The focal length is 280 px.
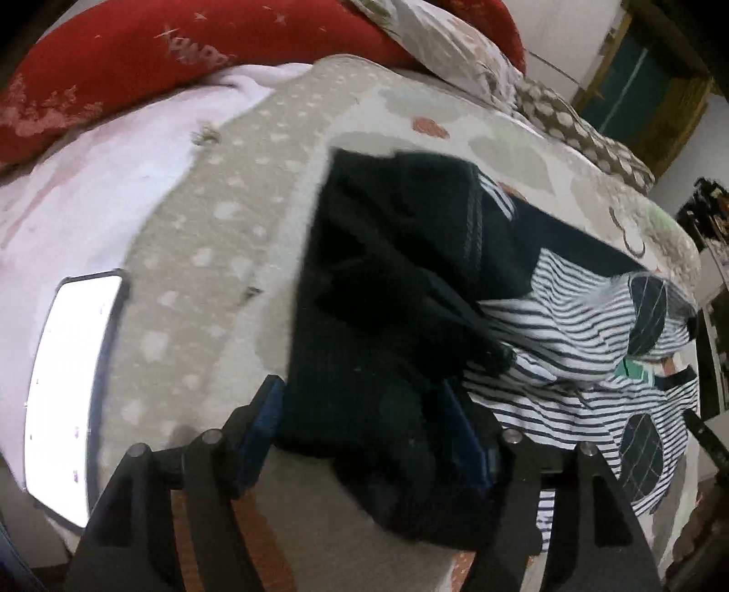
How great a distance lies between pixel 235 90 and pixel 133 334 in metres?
0.383

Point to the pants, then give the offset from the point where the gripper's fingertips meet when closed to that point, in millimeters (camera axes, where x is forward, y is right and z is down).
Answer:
(392, 292), offset (-19, 12, -40)

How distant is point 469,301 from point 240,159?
0.639 ft

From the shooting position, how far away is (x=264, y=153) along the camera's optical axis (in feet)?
0.627

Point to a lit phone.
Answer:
(73, 392)

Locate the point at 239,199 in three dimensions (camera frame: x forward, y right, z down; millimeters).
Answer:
(166, -82, -71)

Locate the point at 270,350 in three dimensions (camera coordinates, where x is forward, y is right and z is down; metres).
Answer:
(0.127, -0.044, 0.021)

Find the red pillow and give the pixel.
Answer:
[182, 50]

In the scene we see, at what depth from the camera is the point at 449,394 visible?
0.098 m

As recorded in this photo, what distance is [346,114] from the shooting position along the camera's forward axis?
0.809ft

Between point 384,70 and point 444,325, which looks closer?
point 444,325

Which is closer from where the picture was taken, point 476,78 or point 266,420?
point 266,420

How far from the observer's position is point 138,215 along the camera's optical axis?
149 mm

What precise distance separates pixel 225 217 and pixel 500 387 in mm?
186

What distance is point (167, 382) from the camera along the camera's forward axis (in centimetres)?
10.7

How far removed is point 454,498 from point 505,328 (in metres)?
0.075

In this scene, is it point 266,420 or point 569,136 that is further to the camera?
point 569,136

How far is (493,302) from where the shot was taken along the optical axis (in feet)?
0.348

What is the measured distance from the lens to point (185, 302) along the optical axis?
0.128m

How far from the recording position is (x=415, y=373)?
11.2cm
